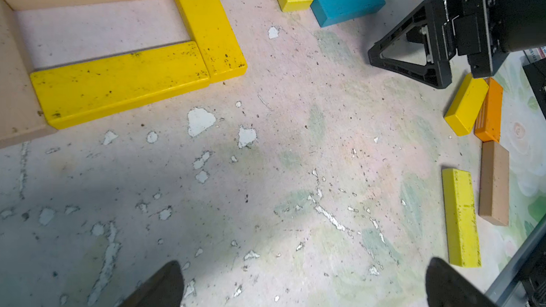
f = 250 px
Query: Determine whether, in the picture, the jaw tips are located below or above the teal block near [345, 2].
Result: below
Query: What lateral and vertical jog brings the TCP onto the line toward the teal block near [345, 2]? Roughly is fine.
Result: right: 2 inches, up: 3 inches
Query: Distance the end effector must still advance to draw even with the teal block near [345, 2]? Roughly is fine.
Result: 8 inches
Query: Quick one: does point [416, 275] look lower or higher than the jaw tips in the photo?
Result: lower
